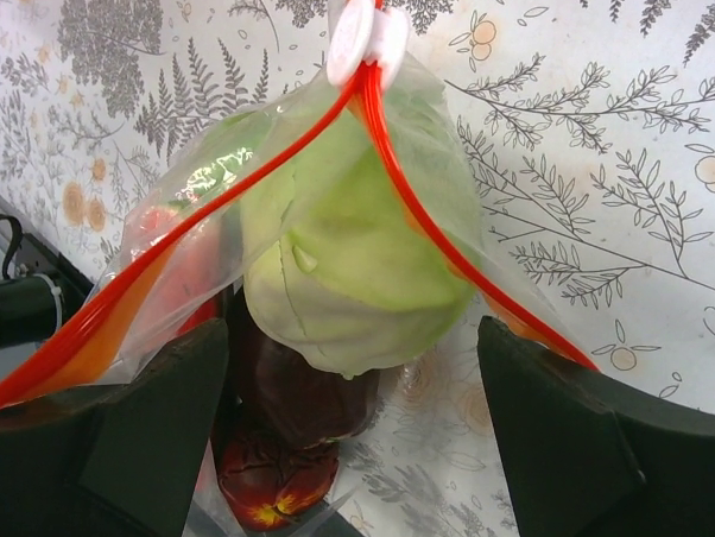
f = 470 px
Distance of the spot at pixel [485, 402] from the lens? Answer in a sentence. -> Its depth is about 0.221 meters.
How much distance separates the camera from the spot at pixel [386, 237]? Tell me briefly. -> About 0.128 meters from the camera.
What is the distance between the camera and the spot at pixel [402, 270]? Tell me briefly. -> Roughly 0.129 meters.
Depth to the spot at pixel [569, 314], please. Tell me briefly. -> Close to 0.196 meters.
